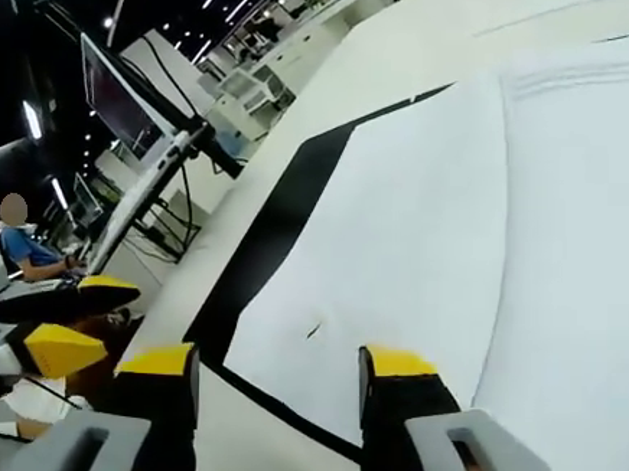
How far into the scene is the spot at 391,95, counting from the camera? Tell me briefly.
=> 339 millimeters, roughly.
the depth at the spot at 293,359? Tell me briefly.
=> Looks like 183 millimeters.
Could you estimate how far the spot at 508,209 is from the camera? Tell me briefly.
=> Maybe 142 millimeters.
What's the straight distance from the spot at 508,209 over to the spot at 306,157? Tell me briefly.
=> The distance is about 289 millimeters.
